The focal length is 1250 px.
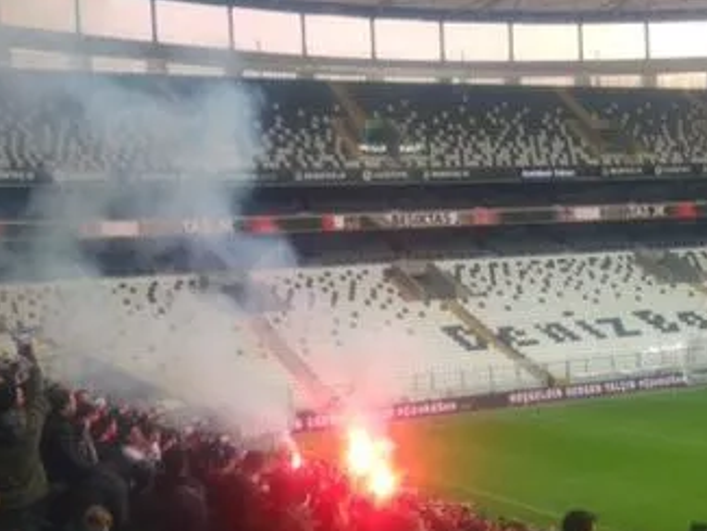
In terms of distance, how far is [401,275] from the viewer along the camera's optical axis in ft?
117

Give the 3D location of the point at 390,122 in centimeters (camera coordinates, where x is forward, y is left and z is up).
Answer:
(3927, -116, 447)

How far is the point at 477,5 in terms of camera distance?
40.3m

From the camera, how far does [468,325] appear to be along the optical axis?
32.8 m

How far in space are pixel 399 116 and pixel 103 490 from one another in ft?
115

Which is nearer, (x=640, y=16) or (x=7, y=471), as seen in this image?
(x=7, y=471)

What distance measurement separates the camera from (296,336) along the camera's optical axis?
29957 millimetres

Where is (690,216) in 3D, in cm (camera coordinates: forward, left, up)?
(4081, -1104, 160)

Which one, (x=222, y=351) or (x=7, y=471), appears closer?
(x=7, y=471)

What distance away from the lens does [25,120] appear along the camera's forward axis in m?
29.1

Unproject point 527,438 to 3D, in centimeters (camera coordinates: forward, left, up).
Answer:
(2334, -326, -324)

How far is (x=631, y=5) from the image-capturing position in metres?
43.8

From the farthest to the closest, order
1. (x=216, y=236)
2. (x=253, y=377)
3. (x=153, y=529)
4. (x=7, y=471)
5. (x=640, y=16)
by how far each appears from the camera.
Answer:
(x=640, y=16), (x=216, y=236), (x=253, y=377), (x=153, y=529), (x=7, y=471)

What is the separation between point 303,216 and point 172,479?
29301 millimetres

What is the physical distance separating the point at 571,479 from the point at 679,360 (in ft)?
42.3

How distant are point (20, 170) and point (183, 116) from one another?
5098 mm

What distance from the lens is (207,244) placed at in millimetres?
33868

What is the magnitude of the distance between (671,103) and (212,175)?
58.7ft

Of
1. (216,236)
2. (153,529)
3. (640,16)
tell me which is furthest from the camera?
(640,16)

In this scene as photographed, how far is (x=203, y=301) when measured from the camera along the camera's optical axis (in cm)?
3104

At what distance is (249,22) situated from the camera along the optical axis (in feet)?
124

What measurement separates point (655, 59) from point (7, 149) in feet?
82.8

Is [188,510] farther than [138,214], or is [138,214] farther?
[138,214]
